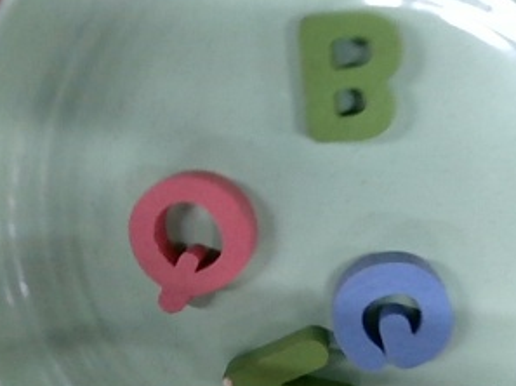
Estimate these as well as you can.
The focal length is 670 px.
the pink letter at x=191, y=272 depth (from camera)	17.7 cm.
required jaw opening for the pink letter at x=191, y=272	3.4 cm.
